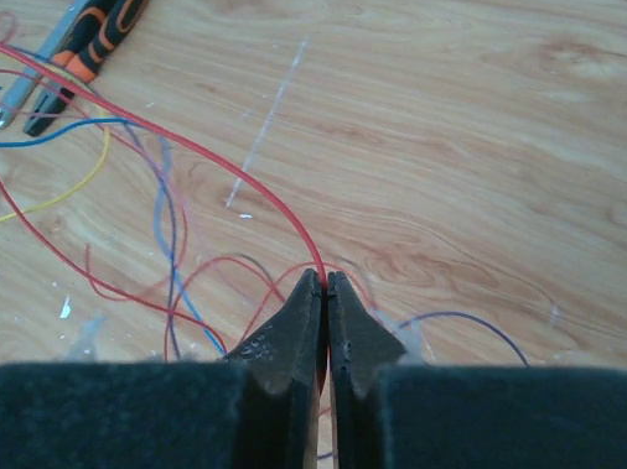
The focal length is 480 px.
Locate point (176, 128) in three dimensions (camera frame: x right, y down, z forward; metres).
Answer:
(-0.118, -0.092, 0.417)

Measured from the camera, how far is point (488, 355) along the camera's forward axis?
269 millimetres

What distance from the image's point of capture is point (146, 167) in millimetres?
410

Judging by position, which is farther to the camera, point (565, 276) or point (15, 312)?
point (15, 312)

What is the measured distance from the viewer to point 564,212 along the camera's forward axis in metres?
0.28

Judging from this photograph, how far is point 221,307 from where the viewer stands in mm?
335

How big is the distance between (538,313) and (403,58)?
0.21 metres

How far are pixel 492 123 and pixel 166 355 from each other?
0.27 meters

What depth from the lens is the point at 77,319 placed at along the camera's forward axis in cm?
37.1

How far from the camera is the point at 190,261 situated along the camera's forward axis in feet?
1.17

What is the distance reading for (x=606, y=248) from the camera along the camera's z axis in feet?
0.89

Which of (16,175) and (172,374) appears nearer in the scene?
(172,374)

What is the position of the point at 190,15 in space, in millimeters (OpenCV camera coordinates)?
(-122, -218, 473)

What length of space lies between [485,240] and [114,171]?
0.31 meters

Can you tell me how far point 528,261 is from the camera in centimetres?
28.1

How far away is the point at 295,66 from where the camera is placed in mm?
401

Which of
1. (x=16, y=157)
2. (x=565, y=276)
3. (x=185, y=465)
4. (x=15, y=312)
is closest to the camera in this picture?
(x=185, y=465)

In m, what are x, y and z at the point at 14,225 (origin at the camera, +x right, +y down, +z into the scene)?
(-0.266, -0.008, 0.433)

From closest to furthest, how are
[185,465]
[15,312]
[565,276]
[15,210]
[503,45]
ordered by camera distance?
[185,465] → [565,276] → [503,45] → [15,312] → [15,210]

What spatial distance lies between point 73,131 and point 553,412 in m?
0.50

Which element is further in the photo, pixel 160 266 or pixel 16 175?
pixel 16 175

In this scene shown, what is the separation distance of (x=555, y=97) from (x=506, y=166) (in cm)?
6.2
